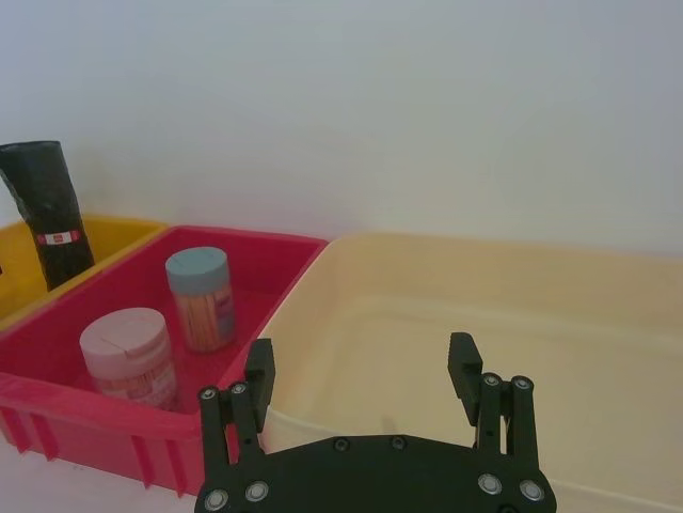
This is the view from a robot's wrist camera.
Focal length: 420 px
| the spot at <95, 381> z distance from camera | 25.3 cm |
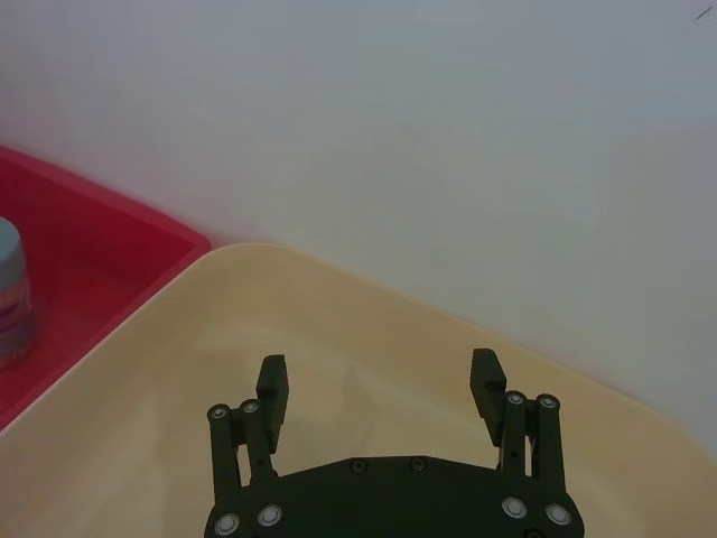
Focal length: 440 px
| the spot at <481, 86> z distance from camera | 22.3 cm |
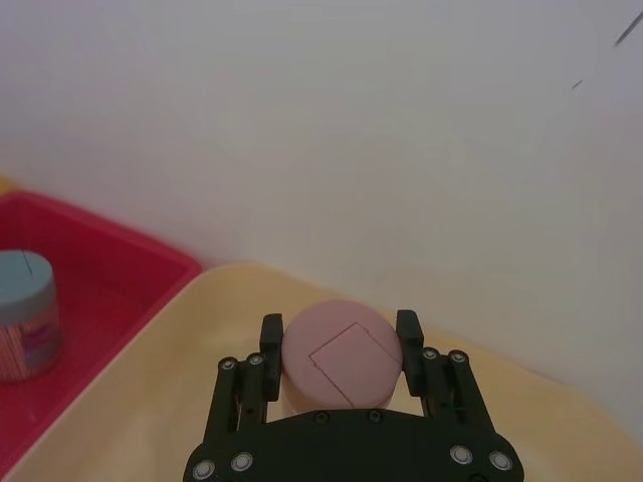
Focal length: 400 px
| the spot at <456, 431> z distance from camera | 10.7 cm |
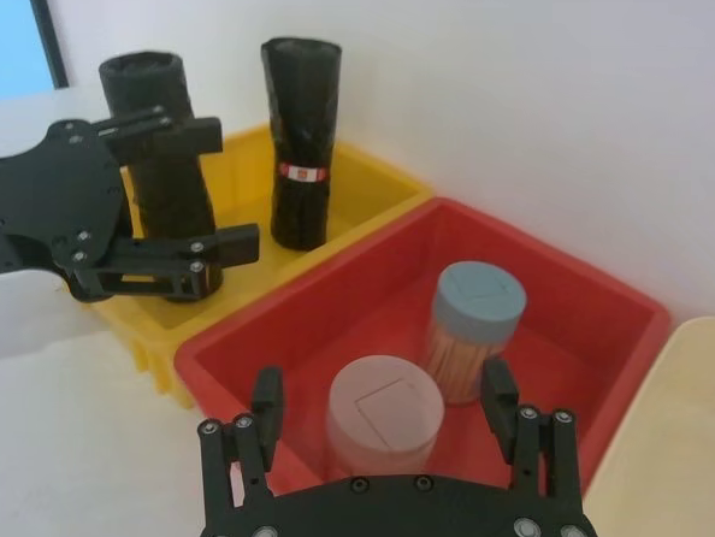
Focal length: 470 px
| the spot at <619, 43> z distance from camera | 27.6 cm |
